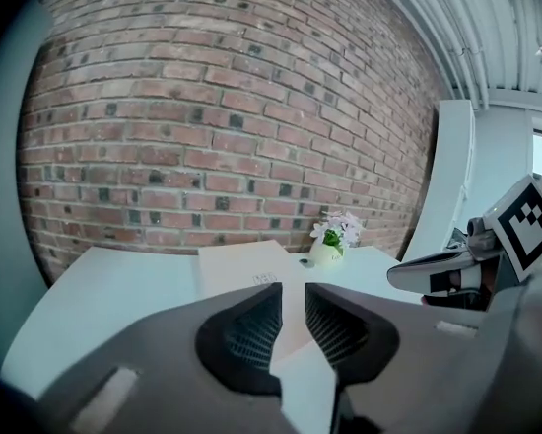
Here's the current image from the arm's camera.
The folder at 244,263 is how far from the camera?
About 35.4 cm.

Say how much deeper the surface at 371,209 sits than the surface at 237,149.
About 25.7 cm.

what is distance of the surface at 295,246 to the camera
About 56.2 cm.

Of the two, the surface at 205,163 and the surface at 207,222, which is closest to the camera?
The surface at 205,163.

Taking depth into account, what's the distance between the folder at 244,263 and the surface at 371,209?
About 64.9 cm.

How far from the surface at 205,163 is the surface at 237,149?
About 9.2 cm.

